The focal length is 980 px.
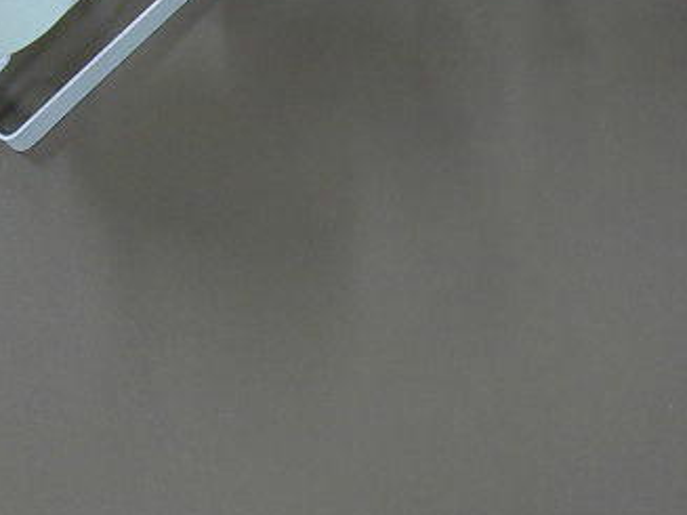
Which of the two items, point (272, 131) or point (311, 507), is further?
point (272, 131)

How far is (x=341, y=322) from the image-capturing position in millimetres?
364

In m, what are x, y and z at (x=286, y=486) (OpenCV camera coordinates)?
(-0.020, 0.083, 0.354)

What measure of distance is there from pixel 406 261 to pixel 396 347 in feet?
0.11

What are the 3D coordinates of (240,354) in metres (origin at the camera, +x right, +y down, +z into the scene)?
(-0.038, 0.036, 0.365)

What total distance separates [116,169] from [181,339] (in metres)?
0.07

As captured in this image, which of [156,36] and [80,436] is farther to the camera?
[156,36]

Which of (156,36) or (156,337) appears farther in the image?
(156,36)

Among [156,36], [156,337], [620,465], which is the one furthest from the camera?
[156,36]

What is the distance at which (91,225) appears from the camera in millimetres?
379

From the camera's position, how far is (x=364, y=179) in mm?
375

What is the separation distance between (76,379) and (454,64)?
0.19 meters

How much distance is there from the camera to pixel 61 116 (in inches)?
15.30

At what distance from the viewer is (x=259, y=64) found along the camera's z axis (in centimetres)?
38.8

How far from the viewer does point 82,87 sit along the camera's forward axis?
0.39 metres

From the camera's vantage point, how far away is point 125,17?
15.51 inches

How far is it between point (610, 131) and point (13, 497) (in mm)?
259

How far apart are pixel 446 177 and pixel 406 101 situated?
0.03 meters

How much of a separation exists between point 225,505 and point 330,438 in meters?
0.04

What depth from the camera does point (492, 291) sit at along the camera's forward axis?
0.36 m

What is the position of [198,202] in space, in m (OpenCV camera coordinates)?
(-0.055, -0.021, 0.378)

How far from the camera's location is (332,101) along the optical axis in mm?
383

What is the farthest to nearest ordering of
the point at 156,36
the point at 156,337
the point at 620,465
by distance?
the point at 156,36, the point at 156,337, the point at 620,465
